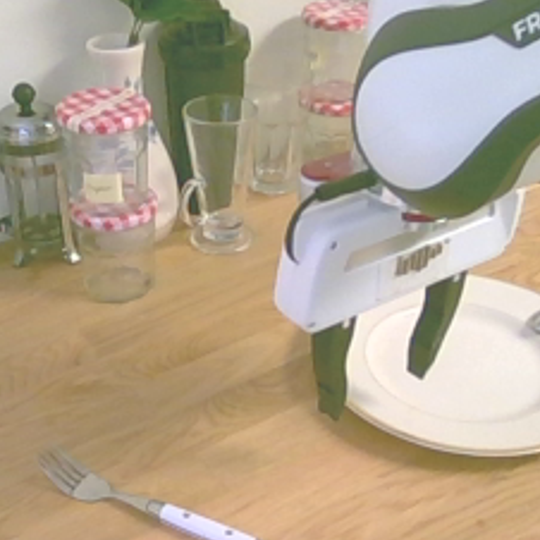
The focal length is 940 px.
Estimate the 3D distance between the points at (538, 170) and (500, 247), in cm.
23.9
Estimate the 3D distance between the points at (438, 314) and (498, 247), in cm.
6.4
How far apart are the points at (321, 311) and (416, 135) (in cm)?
18.8
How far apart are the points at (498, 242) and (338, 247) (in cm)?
16.1
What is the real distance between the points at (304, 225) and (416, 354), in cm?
20.2
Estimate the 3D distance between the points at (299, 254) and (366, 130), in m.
0.136
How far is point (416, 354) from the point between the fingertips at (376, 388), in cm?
4.3
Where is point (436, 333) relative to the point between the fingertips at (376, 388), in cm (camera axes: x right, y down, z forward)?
4.2, -4.2, -1.3
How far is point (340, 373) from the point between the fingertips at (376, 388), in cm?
6.7
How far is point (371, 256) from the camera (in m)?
0.603
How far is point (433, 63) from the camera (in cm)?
41.6
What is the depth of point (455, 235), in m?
0.639
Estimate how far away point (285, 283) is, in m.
0.595
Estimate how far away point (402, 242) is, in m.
0.615
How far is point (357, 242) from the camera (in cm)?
58.5
